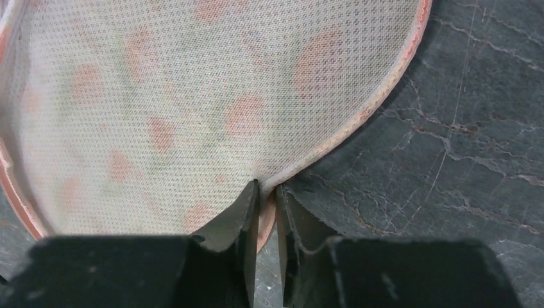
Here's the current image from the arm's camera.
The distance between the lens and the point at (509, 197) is 125 millimeters.
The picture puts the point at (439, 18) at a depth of 113 millimeters.
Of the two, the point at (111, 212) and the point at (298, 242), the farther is the point at (111, 212).
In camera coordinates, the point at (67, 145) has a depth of 188 millimeters.
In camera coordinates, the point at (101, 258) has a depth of 33 millimeters.
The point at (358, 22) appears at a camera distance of 121 millimeters.
